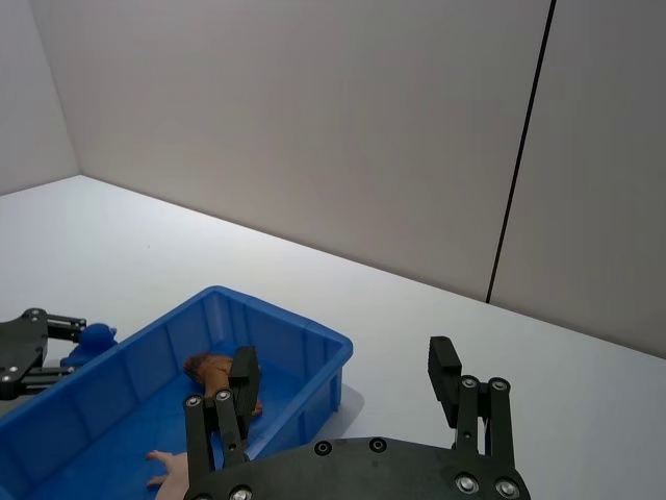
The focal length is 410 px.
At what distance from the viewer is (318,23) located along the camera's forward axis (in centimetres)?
51.5

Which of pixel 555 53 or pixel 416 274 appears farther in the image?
pixel 416 274

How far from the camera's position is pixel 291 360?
1.355 ft

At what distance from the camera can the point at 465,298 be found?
1.775 ft

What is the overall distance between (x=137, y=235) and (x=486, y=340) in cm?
57.8

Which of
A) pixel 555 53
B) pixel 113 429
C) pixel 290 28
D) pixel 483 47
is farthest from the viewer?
pixel 290 28

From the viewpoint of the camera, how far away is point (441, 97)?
0.468 metres

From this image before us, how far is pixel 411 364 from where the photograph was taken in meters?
0.439

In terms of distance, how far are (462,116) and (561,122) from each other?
0.102m

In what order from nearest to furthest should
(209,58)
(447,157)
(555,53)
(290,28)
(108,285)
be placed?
(555,53) → (447,157) → (290,28) → (108,285) → (209,58)

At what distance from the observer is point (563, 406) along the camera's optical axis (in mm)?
387

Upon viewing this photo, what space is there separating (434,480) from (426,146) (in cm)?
45.1

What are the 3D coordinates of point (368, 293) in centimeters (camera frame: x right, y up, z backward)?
(5.2, -5.8, -55.5)

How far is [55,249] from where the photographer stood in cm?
66.9

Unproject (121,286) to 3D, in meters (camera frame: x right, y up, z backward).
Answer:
(-0.295, -0.051, -0.574)

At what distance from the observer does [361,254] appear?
0.627 m

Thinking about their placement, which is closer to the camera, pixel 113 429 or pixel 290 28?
pixel 113 429

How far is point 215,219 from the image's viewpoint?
2.466 ft

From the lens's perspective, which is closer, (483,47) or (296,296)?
(483,47)

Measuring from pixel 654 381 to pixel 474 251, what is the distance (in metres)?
0.225

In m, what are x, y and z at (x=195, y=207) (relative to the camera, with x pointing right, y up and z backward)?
(-0.267, 0.084, -0.808)

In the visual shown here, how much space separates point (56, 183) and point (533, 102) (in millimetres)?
974

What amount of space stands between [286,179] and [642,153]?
45.2 cm
